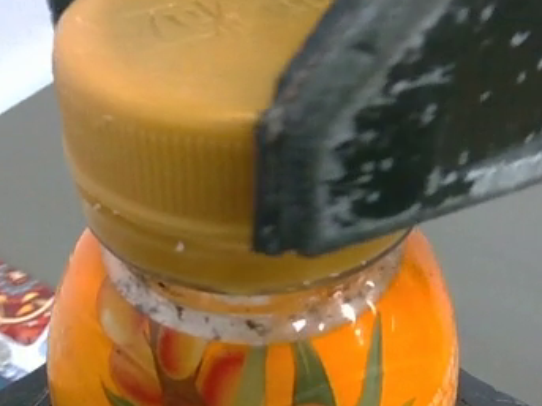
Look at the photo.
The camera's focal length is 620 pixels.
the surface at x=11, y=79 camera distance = 29.2in.
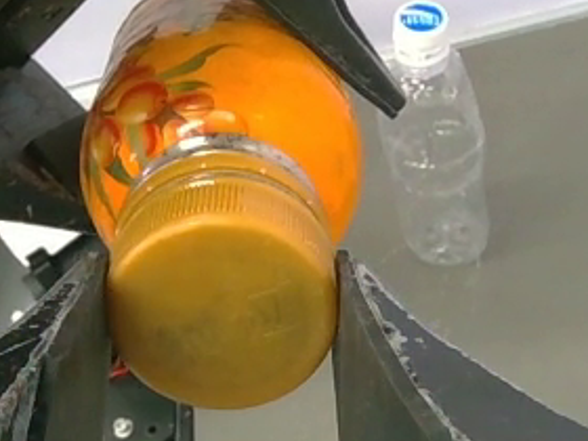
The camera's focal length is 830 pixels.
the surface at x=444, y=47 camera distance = 18.5in.
